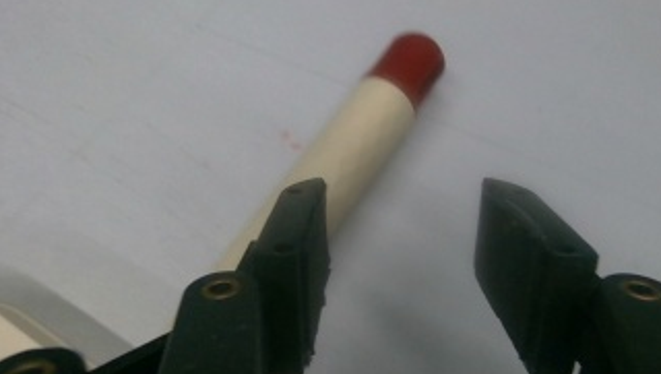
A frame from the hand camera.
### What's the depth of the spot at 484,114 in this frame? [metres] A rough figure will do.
0.17 meters

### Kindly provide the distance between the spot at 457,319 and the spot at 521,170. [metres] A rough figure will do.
0.06 meters

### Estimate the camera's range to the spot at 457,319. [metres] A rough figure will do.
0.13 meters

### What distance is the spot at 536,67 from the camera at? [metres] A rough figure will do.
0.18 meters

